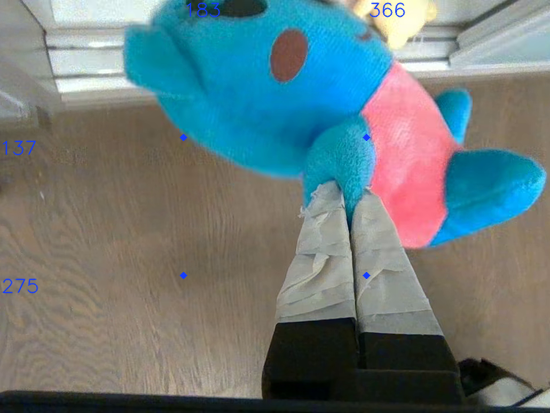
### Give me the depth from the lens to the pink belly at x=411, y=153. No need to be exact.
15 cm

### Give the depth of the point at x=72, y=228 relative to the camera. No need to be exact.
65 cm

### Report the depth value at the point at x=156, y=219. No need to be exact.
69 cm

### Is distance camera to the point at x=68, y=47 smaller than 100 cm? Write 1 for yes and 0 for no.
1

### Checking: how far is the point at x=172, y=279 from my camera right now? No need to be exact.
70 cm

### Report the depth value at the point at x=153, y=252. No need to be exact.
69 cm

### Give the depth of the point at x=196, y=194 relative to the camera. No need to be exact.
71 cm

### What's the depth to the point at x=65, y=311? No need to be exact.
65 cm

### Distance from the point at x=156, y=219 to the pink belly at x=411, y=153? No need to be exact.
61 cm

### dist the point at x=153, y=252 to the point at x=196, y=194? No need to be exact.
13 cm

